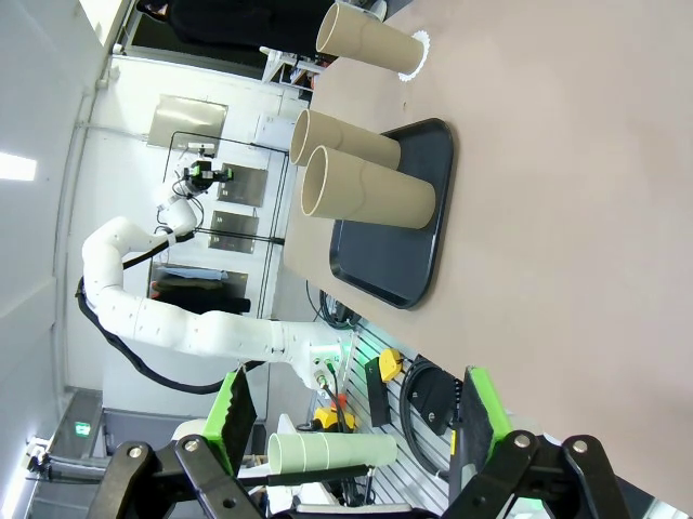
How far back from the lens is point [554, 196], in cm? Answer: 32.6 centimetres
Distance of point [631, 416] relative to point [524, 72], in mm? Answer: 356 millimetres
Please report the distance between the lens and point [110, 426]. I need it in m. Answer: 3.827 metres
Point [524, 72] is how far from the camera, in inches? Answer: 14.3 inches
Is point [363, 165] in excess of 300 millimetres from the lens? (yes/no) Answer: yes
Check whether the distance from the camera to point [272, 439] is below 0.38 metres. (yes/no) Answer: no
